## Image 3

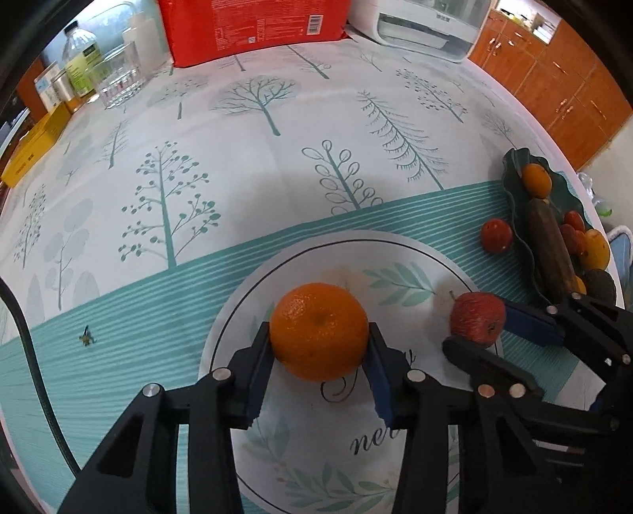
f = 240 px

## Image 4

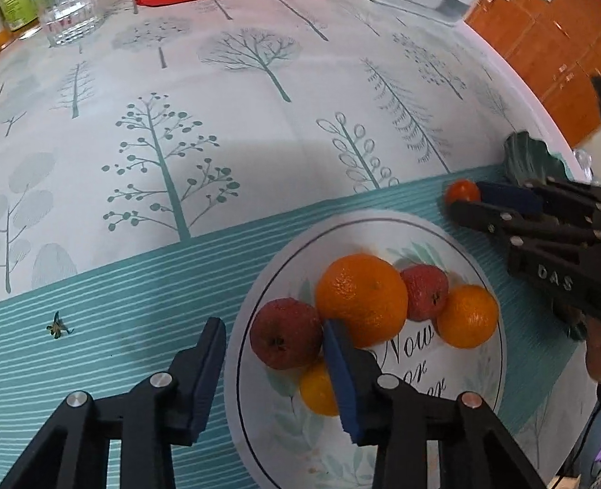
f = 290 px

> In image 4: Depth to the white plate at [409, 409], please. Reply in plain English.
It's roughly 66mm from the lens.
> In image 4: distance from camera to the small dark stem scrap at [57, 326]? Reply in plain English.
113mm.
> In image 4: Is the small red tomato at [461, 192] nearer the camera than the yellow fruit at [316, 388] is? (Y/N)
N.
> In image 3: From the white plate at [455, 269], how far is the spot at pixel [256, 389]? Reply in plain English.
roughly 146mm
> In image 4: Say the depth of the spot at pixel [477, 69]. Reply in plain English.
Estimated at 335mm.
